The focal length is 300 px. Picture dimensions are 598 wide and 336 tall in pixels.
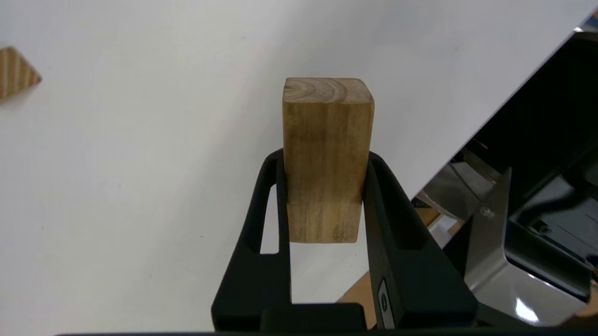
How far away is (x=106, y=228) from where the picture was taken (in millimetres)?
273

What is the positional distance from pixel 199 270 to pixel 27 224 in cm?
15.5

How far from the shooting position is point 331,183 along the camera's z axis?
107 mm

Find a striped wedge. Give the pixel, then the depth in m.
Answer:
[14,77], 0.202 m

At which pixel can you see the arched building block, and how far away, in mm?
[327, 159], 102 mm

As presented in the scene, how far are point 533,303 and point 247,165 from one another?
313 millimetres

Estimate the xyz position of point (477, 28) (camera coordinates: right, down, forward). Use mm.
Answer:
(122, -100, 208)

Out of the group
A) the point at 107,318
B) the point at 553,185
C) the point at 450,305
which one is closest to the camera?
the point at 450,305

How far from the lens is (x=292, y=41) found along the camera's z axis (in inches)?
8.07

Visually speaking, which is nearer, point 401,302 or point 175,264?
point 401,302

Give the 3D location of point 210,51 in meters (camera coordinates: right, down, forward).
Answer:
(-0.064, -0.082, 0.204)

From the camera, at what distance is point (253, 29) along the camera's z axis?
0.199 metres

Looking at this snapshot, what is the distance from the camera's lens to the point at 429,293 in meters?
0.065

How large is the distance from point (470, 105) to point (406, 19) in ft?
0.286

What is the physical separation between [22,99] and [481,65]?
1.089 feet

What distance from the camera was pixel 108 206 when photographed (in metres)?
0.261

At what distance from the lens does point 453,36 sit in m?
0.210

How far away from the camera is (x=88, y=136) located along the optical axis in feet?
0.749

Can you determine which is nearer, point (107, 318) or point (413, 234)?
point (413, 234)
